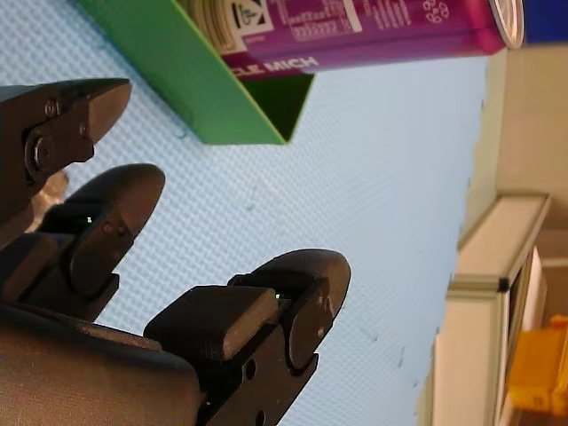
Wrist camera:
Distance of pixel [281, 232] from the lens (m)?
0.316 m or so.
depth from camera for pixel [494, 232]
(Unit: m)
Its depth is about 1.216 m.
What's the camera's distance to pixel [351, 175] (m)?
About 0.366 m.
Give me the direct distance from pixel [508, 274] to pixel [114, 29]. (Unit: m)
It's about 1.004 m.
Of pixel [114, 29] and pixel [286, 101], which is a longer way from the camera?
It's pixel [286, 101].
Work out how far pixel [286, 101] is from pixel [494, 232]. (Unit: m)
Around 1.071 m.
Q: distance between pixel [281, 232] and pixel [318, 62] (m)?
Close to 0.120 m.
